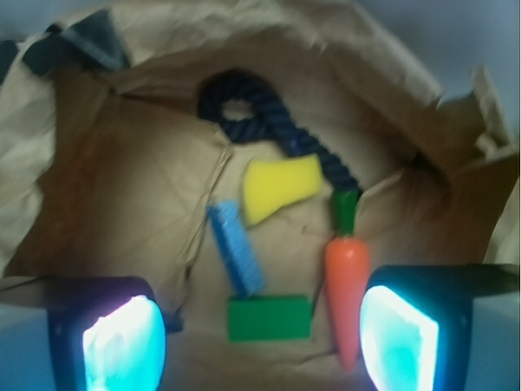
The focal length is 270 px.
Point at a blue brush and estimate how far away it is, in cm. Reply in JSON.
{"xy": [237, 248], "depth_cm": 17.9}
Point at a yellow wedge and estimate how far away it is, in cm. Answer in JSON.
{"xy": [281, 186], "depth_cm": 17.8}
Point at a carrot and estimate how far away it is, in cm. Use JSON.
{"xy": [346, 294], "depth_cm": 17.8}
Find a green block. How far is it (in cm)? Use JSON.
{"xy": [269, 318], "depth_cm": 19.2}
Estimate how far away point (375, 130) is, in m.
0.199
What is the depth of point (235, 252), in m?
0.178
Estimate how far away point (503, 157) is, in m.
0.100
